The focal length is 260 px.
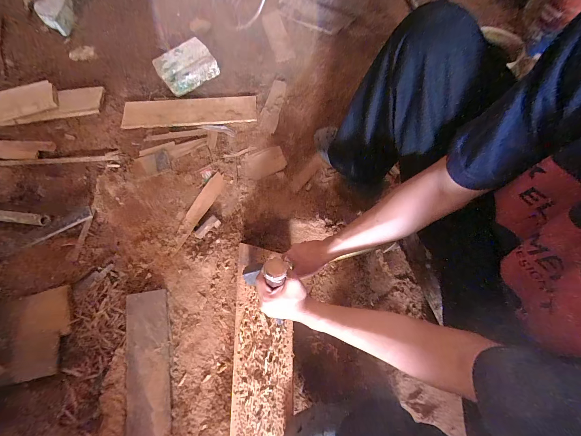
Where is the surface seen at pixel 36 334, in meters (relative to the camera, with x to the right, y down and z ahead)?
(-0.571, 0.261, 0.581)

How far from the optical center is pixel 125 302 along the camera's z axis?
608mm

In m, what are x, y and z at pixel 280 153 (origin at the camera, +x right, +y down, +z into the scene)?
(-0.030, -0.199, 0.800)

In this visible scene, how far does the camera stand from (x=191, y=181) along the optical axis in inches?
29.35

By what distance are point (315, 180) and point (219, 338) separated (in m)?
0.498

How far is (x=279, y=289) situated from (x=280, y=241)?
0.922 ft

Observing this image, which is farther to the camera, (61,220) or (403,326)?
(61,220)

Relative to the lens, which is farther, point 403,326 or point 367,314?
point 367,314

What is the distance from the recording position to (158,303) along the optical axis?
0.602 metres

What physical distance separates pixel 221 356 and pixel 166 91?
0.817m

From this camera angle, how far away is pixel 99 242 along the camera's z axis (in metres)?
0.689

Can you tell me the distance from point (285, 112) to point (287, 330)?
25.69 inches

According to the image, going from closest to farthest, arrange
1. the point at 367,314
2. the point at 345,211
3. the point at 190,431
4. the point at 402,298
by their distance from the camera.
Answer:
the point at 367,314 < the point at 190,431 < the point at 402,298 < the point at 345,211

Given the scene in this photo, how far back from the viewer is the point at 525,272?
0.281 meters

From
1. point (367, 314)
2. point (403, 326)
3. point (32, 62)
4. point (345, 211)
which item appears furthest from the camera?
point (32, 62)

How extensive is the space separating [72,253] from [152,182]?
0.883ft

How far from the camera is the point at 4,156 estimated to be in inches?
29.64

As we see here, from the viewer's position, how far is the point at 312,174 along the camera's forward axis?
79.6 centimetres

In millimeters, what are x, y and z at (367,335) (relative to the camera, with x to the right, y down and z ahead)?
(108, 166, 366)

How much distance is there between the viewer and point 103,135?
806 mm

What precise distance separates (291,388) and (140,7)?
5.108 ft

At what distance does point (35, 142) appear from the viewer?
75.7cm

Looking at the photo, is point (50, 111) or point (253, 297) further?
point (50, 111)
